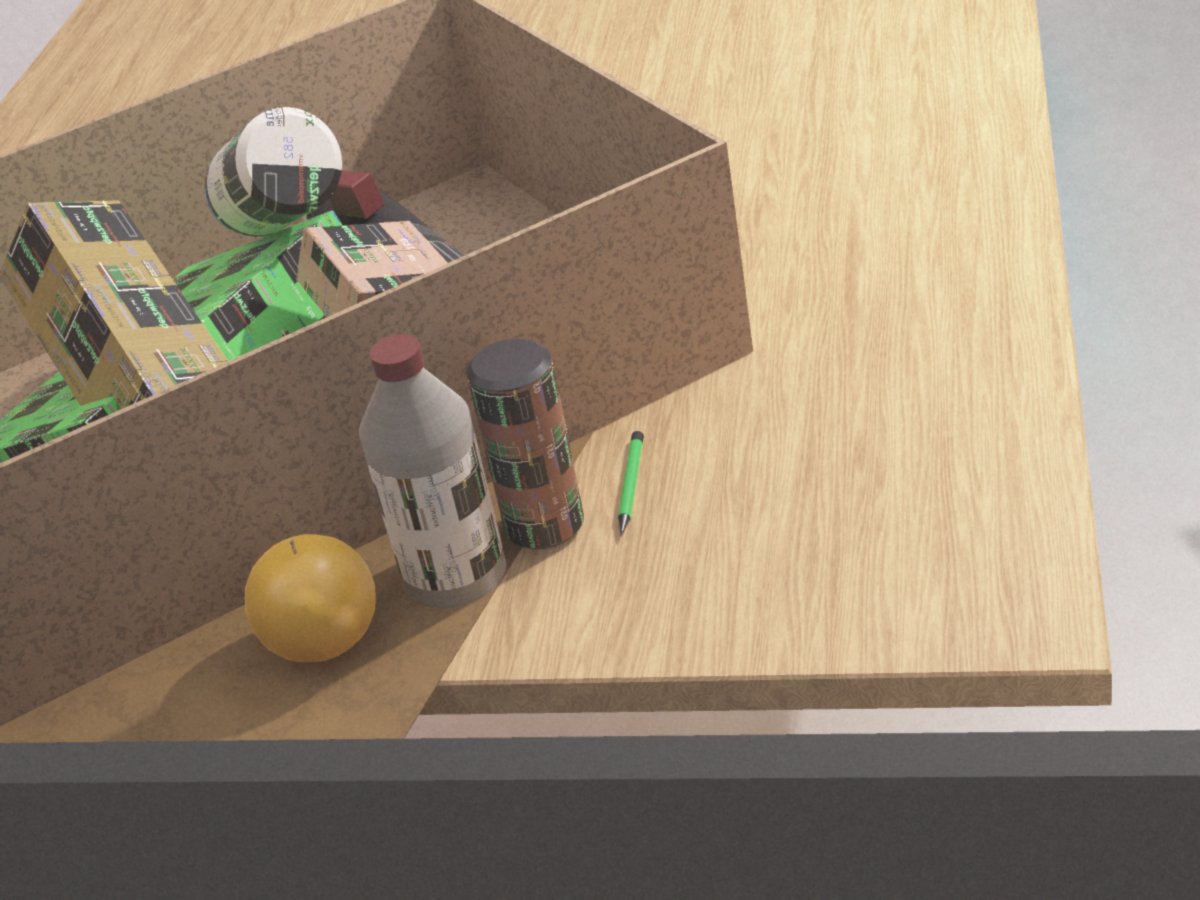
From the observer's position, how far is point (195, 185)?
149.9 centimetres

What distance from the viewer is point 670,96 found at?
1.693m

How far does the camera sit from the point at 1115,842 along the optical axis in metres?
0.626

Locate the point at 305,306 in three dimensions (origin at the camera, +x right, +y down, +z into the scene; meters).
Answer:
(-0.206, -0.101, 1.316)

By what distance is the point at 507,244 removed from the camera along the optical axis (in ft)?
3.916

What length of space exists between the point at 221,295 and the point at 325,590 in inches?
10.88

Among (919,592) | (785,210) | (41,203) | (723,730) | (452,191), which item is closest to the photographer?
(919,592)

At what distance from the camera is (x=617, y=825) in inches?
25.76

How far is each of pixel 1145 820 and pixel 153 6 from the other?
1696 millimetres

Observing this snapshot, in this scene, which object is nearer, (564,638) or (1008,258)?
(564,638)

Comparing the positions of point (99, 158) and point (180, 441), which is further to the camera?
point (99, 158)

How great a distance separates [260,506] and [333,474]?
0.168 feet

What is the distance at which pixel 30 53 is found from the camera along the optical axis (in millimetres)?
3806

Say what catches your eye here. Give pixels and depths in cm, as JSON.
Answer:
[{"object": "pen", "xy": [630, 480], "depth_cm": 124.2}, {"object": "box", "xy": [104, 303], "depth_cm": 119.9}]

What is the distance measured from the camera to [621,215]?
1.232 metres

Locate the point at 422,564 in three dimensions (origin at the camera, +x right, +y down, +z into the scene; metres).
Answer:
(-0.110, 0.071, 1.160)

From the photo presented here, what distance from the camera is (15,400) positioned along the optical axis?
4.750 ft

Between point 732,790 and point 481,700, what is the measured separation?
1.681ft
